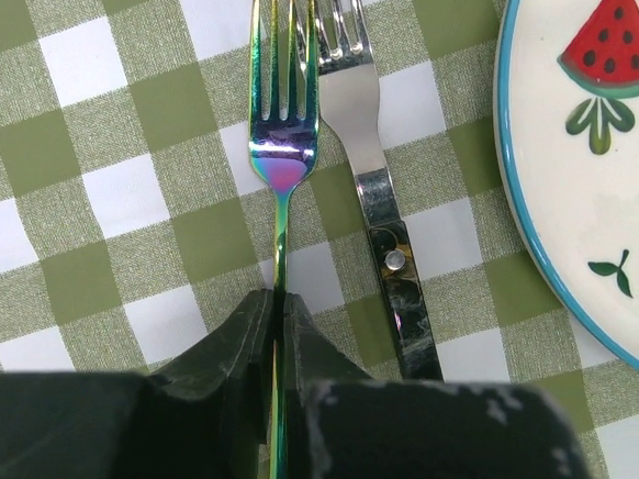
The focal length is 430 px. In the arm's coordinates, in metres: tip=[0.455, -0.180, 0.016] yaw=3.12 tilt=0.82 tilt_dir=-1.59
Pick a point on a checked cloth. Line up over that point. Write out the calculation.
Checked cloth: at (105, 211)
Spot straight below the gripper: (279, 296)
Error right in the image ≈ -0.061 m
Error up in the image ≈ 0.030 m
Image right, in the arm's axes = (cos(yaw), sin(yaw)) = (cos(3.12), sin(3.12)) = (-1.000, 0.022)
Image up, in the arm's axes = (-sin(yaw), cos(yaw)) = (-0.022, -1.000)
Move = error right × image right + error up × image up = -0.061 × (-1.000, 0.022) + 0.030 × (-0.022, -1.000) = (0.060, -0.031) m
Goal = tip + move = (0.455, -0.180) + (0.060, -0.031) = (0.515, -0.211) m
Length of the move = √(0.060² + (-0.031)²) = 0.068 m
Lined up before moving (within 0.02 m)? 0.068 ≥ 0.02, so no
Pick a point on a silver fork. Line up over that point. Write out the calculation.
Silver fork: at (349, 88)
Spot straight below the gripper: (279, 296)
Error right in the image ≈ 0.022 m
Error up in the image ≈ 0.071 m
Image right, in the arm's axes = (cos(yaw), sin(yaw)) = (cos(3.12), sin(3.12)) = (-1.000, 0.022)
Image up, in the arm's axes = (-sin(yaw), cos(yaw)) = (-0.022, -1.000)
Move = error right × image right + error up × image up = 0.022 × (-1.000, 0.022) + 0.071 × (-0.022, -1.000) = (-0.024, -0.071) m
Goal = tip + move = (0.455, -0.180) + (-0.024, -0.071) = (0.431, -0.251) m
Length of the move = √((-0.024)² + (-0.071)²) = 0.075 m
Lined up before moving (within 0.02 m)? 0.075 ≥ 0.02, so no
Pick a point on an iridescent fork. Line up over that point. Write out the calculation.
Iridescent fork: at (281, 143)
Spot straight below the gripper: (279, 296)
Error right in the image ≈ 0.001 m
Error up in the image ≈ 0.052 m
Image right, in the arm's axes = (cos(yaw), sin(yaw)) = (cos(3.12), sin(3.12)) = (-1.000, 0.022)
Image up, in the arm's axes = (-sin(yaw), cos(yaw)) = (-0.022, -1.000)
Move = error right × image right + error up × image up = 0.001 × (-1.000, 0.022) + 0.052 × (-0.022, -1.000) = (-0.002, -0.052) m
Goal = tip + move = (0.455, -0.180) + (-0.002, -0.052) = (0.453, -0.232) m
Length of the move = √((-0.002)² + (-0.052)²) = 0.052 m
Lined up before moving (within 0.02 m)? 0.052 ≥ 0.02, so no
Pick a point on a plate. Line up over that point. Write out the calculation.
Plate: at (567, 70)
Spot straight below the gripper: (279, 296)
Error right in the image ≈ 0.091 m
Error up in the image ≈ 0.075 m
Image right, in the arm's axes = (cos(yaw), sin(yaw)) = (cos(3.12), sin(3.12)) = (-1.000, 0.022)
Image up, in the arm's axes = (-sin(yaw), cos(yaw)) = (-0.022, -1.000)
Move = error right × image right + error up × image up = 0.091 × (-1.000, 0.022) + 0.075 × (-0.022, -1.000) = (-0.093, -0.073) m
Goal = tip + move = (0.455, -0.180) + (-0.093, -0.073) = (0.362, -0.253) m
Length of the move = √((-0.093)² + (-0.073)²) = 0.118 m
Lined up before moving (within 0.02 m)? 0.118 ≥ 0.02, so no
